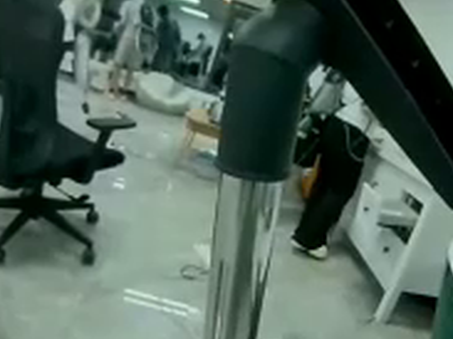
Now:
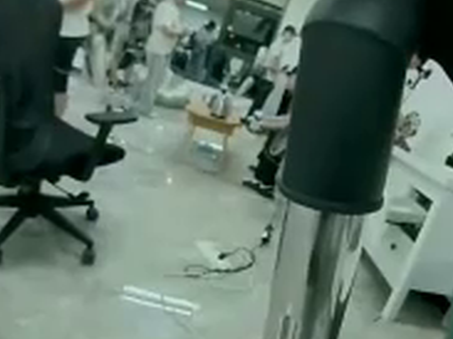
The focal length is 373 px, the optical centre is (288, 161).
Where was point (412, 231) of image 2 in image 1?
[403, 234]
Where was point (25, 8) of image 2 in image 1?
[30, 18]
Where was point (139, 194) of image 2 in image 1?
[139, 198]
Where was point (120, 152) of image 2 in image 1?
[119, 157]
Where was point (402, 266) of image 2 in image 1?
[394, 268]
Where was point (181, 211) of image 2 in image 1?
[180, 215]
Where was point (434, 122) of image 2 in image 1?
hidden
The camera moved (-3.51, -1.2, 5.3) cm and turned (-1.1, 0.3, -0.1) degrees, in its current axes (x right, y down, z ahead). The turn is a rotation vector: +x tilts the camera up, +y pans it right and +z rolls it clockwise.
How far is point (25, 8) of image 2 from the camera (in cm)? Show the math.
Same point in image 1: (30, 18)
Lens distortion: too large to triangulate
Depth ≈ 99.1 cm
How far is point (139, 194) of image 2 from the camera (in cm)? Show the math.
Same point in image 1: (139, 198)
Lens distortion: too large to triangulate
Depth ≈ 222.6 cm
